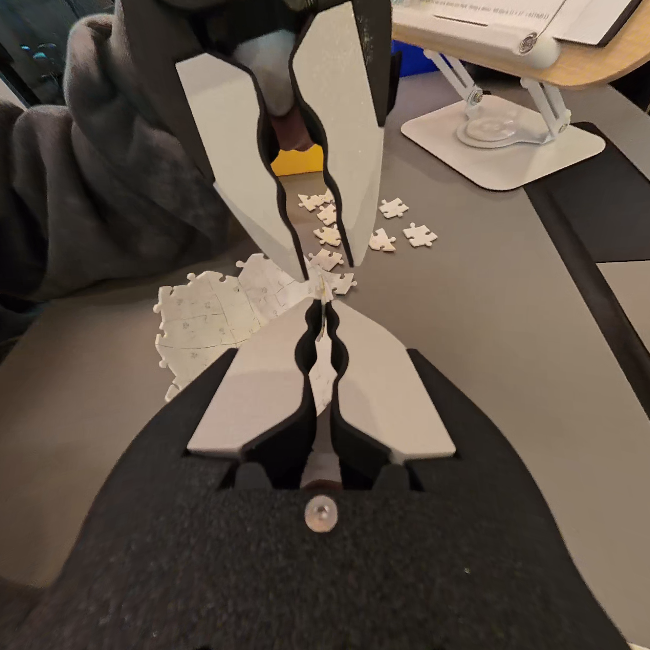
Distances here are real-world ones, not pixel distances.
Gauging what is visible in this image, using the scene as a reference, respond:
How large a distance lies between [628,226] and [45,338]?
0.622m

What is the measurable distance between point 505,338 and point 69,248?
42.1 centimetres

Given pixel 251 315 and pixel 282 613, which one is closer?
pixel 282 613

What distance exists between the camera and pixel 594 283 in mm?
238

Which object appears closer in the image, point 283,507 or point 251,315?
point 283,507

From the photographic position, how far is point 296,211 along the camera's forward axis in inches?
14.25

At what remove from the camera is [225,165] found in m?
0.110

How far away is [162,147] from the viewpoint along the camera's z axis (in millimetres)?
212

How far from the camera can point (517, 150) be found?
352 mm

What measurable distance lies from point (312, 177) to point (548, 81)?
268 mm

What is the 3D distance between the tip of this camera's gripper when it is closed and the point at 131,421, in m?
0.213

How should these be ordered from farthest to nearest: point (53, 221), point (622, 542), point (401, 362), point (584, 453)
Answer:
point (53, 221) > point (584, 453) > point (622, 542) > point (401, 362)

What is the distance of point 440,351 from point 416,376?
159mm

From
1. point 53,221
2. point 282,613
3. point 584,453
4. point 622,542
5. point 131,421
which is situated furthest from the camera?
point 53,221

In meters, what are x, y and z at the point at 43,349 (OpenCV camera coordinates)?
(-0.307, 0.027, 0.298)

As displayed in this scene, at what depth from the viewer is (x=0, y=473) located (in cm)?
22.8

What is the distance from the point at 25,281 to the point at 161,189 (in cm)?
24.9

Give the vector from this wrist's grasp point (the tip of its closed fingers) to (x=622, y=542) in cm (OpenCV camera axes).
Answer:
(16.5, 13.0, 0.7)

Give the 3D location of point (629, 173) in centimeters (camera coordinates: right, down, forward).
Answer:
(33.8, -16.9, 30.3)

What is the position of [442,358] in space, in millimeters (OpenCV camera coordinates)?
(96, 27, 223)

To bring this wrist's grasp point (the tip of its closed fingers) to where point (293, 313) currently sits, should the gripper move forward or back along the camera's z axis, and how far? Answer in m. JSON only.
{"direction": "back", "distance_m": 0.031}

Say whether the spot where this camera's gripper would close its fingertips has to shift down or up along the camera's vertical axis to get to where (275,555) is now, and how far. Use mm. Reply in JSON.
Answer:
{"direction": "down", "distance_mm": 48}

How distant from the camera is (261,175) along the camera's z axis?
111 mm

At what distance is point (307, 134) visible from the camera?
15.7 centimetres

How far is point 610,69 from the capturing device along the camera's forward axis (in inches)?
7.44

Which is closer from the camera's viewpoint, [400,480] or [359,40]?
[400,480]

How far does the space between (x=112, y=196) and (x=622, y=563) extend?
45.7 cm
